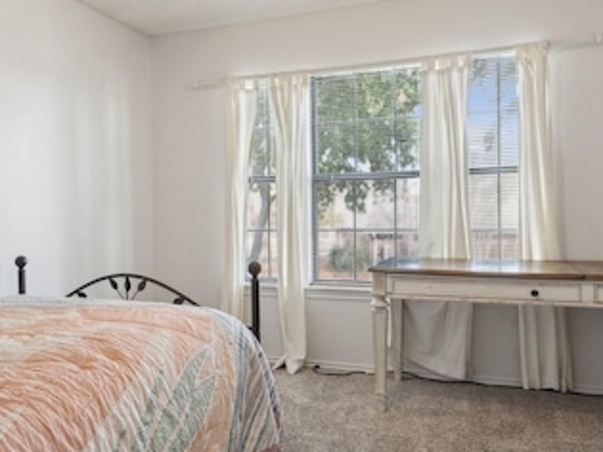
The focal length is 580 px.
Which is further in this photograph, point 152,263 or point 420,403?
point 152,263

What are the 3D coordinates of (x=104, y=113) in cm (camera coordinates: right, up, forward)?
(-138, 78, 390)

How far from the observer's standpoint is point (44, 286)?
339cm

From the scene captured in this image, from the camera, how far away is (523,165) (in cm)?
367

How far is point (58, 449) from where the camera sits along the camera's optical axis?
4.42 feet

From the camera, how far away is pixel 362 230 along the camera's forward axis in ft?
13.6

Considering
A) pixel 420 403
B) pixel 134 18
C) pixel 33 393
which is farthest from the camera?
pixel 134 18

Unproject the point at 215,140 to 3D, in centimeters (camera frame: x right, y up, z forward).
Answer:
(-66, 64, 431)

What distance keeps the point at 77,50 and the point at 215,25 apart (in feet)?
3.54

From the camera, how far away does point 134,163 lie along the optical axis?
4237 millimetres

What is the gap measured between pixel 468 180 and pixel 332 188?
0.92m

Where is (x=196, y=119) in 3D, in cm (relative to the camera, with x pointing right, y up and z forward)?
(-81, 81, 436)

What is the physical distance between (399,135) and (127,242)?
6.81 feet

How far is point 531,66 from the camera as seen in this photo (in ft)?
11.8

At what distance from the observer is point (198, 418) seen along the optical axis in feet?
6.29

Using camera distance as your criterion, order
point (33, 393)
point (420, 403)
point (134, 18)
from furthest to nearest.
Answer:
point (134, 18)
point (420, 403)
point (33, 393)

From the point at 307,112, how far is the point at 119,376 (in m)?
2.75

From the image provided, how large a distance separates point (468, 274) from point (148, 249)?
2.46 meters

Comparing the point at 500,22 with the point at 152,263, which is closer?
the point at 500,22

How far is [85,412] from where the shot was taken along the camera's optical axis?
147cm

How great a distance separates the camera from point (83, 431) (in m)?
1.44

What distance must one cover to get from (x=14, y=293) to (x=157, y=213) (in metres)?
1.49

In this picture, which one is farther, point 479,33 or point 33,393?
point 479,33
